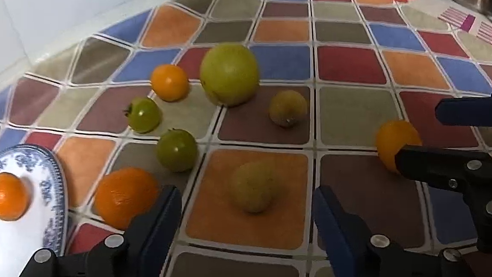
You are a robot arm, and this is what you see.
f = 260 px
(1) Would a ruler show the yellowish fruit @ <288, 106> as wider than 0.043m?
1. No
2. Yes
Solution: 1
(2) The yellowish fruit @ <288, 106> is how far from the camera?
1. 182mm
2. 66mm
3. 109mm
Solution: 1
